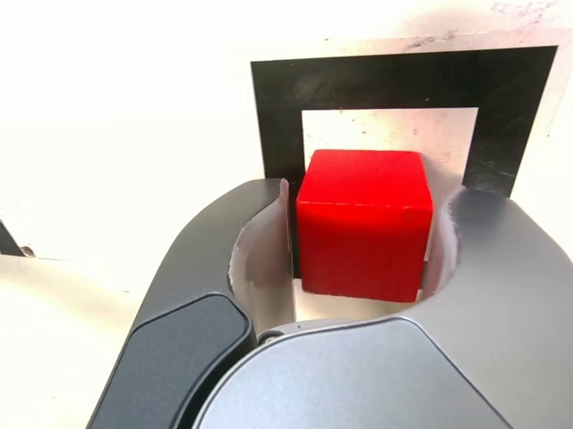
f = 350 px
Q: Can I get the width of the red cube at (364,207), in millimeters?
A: 39 millimeters.
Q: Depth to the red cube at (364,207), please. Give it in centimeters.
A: 10.2 centimeters.
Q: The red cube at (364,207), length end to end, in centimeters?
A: 5.5 centimeters.
